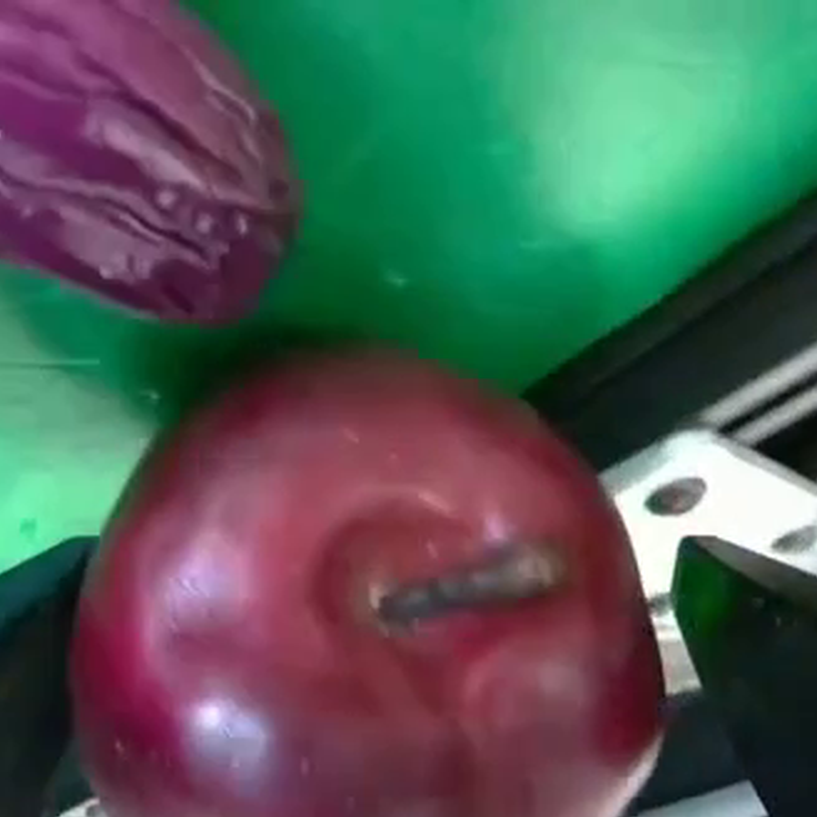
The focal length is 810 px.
(1) Is the red apple within a radius of 8 cm around the gripper fingertips? (yes/no)
Solution: Yes
